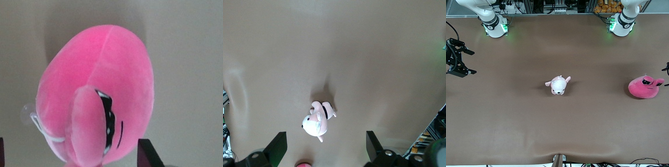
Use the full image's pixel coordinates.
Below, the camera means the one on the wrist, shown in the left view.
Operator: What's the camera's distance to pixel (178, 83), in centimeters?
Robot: Looks like 34.1 centimeters.
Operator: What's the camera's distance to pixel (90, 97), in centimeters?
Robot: Looks like 16.5 centimeters.
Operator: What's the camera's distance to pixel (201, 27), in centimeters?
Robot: Looks like 31.0 centimeters.
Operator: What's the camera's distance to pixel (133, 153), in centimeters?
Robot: Looks like 38.9 centimeters.
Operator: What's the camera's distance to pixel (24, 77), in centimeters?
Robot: Looks like 34.8 centimeters.
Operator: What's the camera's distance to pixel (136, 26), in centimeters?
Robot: Looks like 31.2 centimeters.
